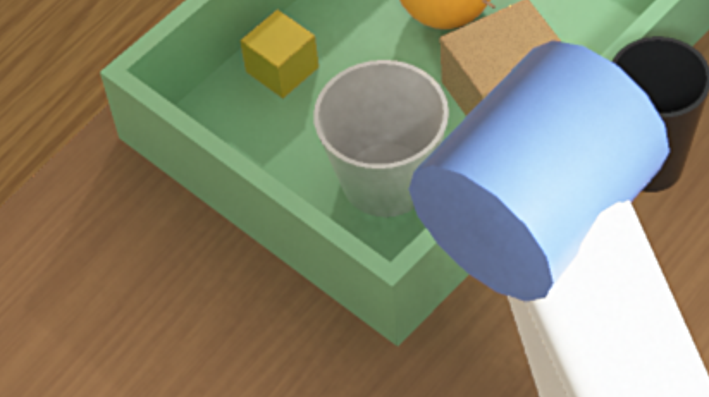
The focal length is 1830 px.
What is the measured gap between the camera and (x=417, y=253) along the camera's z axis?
113.0 centimetres

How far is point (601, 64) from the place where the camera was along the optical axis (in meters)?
0.75

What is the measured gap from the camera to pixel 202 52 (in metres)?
1.28

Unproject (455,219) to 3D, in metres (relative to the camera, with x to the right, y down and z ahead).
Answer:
(0.041, 0.008, 0.753)

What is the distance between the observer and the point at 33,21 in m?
1.67

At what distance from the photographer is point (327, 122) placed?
1.21 meters

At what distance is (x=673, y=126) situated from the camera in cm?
115.7

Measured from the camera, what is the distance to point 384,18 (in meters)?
1.33

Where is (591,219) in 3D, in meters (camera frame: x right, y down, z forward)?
(0.095, 0.008, 0.735)

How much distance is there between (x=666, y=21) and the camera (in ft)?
4.04

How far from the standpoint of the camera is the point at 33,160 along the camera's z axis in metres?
1.79

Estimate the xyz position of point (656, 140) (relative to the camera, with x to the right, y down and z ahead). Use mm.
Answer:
(125, -24, 752)
